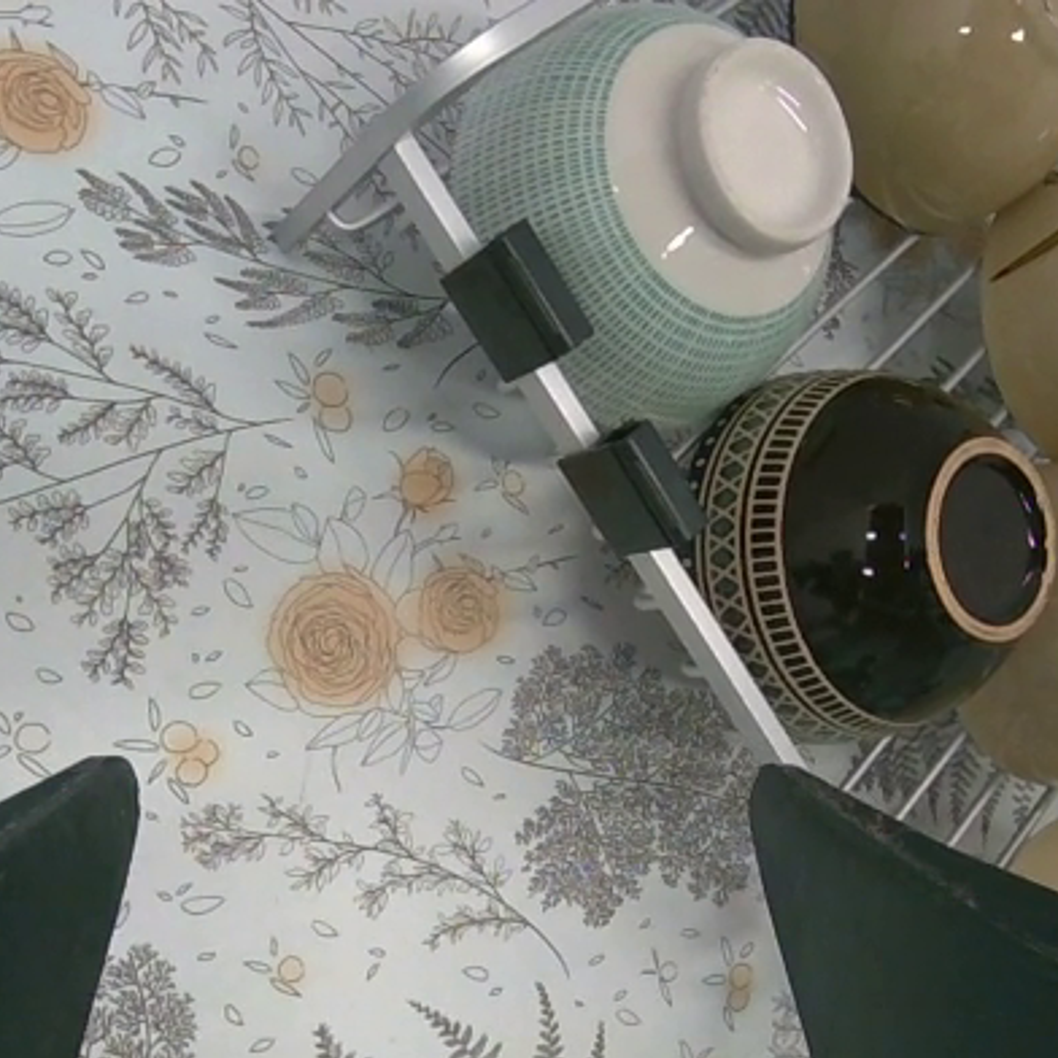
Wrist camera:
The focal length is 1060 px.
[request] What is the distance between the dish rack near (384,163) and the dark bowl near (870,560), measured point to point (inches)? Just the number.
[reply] 6.0
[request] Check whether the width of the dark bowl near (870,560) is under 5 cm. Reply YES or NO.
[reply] NO.
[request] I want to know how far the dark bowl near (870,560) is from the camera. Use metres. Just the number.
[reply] 0.264
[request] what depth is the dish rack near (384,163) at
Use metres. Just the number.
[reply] 0.243
